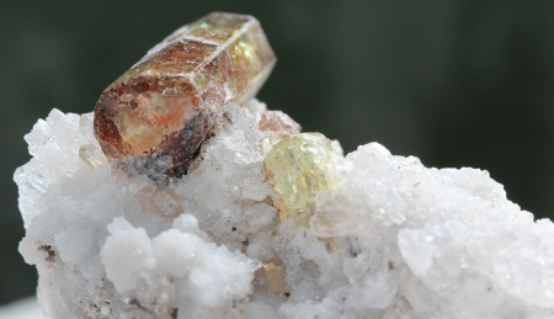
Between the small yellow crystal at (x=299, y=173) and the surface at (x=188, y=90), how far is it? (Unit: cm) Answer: 0.8 centimetres
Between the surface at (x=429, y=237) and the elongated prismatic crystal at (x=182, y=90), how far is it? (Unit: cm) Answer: 1.6 centimetres
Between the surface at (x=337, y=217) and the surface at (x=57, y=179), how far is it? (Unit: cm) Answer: 1.9 centimetres
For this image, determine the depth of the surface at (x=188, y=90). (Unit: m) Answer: 0.048 metres
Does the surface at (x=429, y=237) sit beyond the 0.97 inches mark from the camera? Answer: yep
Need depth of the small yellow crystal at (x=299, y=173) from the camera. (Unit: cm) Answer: 4.8 centimetres
